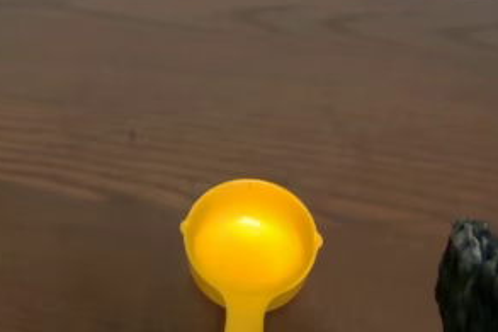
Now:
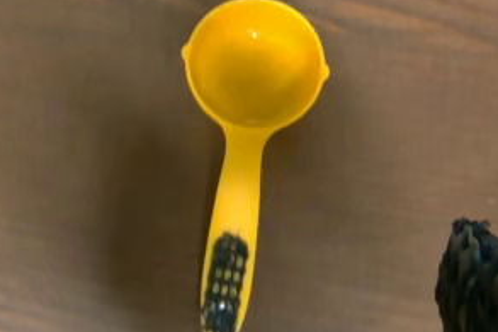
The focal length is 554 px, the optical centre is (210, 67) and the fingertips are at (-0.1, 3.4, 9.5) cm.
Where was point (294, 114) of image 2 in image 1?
[293, 281]
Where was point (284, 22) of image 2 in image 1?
[276, 199]
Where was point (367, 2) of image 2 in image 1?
[353, 198]
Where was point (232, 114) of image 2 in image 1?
[230, 283]
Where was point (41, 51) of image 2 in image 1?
[43, 246]
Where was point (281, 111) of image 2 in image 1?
[279, 278]
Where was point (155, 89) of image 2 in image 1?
[154, 277]
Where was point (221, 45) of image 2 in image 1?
[218, 219]
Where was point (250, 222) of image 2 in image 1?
out of view
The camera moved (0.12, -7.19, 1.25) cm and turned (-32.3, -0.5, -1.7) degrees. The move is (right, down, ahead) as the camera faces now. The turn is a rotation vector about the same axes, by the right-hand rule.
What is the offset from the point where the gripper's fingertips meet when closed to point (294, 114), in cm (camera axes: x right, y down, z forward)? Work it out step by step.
Same point in image 1: (293, 281)
Lens distortion: small
With the camera's turn undone = (293, 281) rotated by (32.3, 0.5, 1.7) degrees = (292, -40)
Disparity in y = -40 - 114 = -154 px
Pixels from centre = -40 - 67 = -107 px
Depth = (focal length · move down - pixels from centre · move ahead) / disparity = (554 · (-7.19) - (-107) · 1.25) / (-154) = (-3983.26 - (-133.75)) / (-154) = -3849.51 / (-154) = 25.0 cm
Right of the camera = (x - centre x) · depth / focal length = (294 - 210) · 25.0 / 554 = 3.8 cm
Down from the camera = (y - centre y) · depth / focal length = (114 - 67) · 25.0 / 554 = 2.1 cm
Offset = (right, down, depth) - fingertips = (3.8, 2.1, 25.0) - (-0.1, 3.4, 9.5) = (3.9, -1.3, 15.5) cm
Between the fingers? no
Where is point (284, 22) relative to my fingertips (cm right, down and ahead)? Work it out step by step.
Same point in image 1: (276, 199)
Lens distortion: small
With the camera's turn undone = (276, 199) rotated by (32.3, 0.5, 1.7) degrees = (284, -121)
Disparity in y = -121 - 22 = -143 px
Pixels from centre = -121 - 67 = -188 px
Depth = (focal length · move down - pixels from centre · move ahead) / disparity = (554 · (-7.19) - (-188) · 1.25) / (-143) = (-3983.26 - (-235)) / (-143) = -3748.26 / (-143) = 26.2 cm
Right of the camera = (x - centre x) · depth / focal length = (284 - 210) · 26.2 / 554 = 3.5 cm
Down from the camera = (y - centre y) · depth / focal length = (22 - 67) · 26.2 / 554 = -2.1 cm
Offset = (right, down, depth) - fingertips = (3.5, -2.1, 26.2) - (-0.1, 3.4, 9.5) = (3.6, -5.5, 16.7) cm
Between the fingers? no
